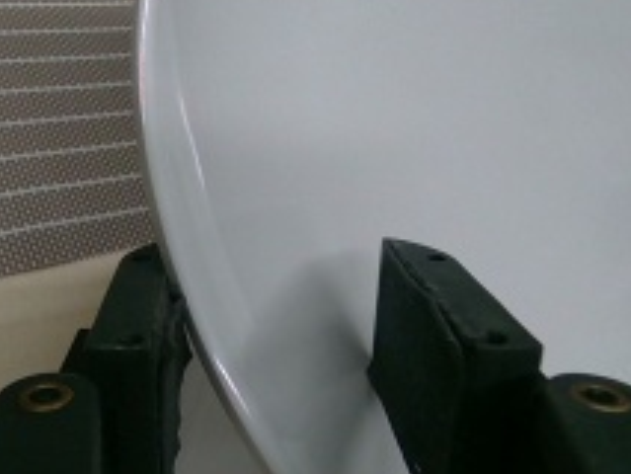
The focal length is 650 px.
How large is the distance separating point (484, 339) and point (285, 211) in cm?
4.1

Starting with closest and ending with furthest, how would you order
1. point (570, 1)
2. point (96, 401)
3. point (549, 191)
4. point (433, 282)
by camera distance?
point (96, 401) → point (433, 282) → point (549, 191) → point (570, 1)

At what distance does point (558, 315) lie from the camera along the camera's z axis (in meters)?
0.148

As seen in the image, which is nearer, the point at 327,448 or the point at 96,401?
the point at 96,401

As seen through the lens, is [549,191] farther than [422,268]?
Yes

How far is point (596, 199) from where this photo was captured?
171 millimetres

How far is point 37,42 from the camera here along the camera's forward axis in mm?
219

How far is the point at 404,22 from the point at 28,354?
12.7 centimetres

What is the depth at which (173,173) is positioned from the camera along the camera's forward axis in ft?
0.302

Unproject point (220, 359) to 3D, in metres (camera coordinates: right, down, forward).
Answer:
(-0.013, 0.017, 0.088)

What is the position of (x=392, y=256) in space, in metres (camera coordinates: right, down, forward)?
(0.011, 0.003, 0.097)

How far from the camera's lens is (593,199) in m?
0.170

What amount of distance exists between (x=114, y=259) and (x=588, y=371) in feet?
0.435

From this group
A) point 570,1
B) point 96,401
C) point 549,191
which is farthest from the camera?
point 570,1

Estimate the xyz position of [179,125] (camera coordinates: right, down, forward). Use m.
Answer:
(-0.021, -0.017, 0.096)

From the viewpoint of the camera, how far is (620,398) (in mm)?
73

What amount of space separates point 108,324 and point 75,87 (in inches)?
6.56

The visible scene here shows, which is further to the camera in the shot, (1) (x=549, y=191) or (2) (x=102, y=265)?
(2) (x=102, y=265)

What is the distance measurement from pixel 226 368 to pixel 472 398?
3.3 cm

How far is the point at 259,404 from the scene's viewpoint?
3.48 inches

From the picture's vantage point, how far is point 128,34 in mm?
243

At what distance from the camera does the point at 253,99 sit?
0.345 ft
